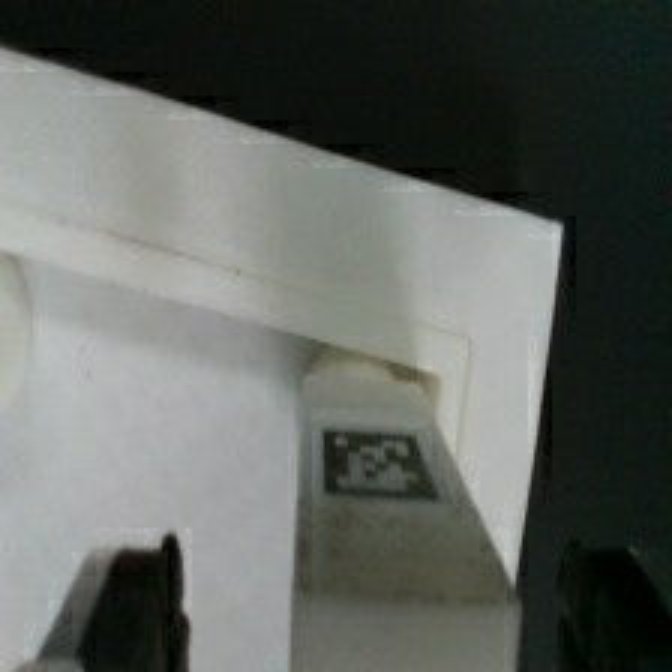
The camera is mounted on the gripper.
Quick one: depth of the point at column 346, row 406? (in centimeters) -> The depth is 11 cm.
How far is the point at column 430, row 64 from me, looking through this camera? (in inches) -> The camera is 6 in from the point at column 430, row 64.
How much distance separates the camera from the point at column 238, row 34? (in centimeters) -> It's about 14 cm away.
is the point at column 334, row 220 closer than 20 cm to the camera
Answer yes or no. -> yes
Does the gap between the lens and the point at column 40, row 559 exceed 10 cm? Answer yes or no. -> yes
